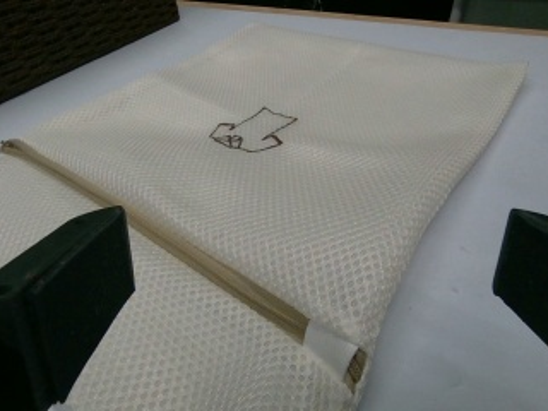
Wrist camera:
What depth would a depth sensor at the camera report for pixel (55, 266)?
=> Roughly 2.6 inches
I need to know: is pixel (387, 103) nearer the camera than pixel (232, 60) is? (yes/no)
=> Yes
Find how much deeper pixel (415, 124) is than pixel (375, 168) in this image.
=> Roughly 1.4 inches
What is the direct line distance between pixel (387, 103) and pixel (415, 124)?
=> Roughly 1.4 inches
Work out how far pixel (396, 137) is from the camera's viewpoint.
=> Roughly 10.3 inches
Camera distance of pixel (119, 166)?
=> Roughly 9.4 inches
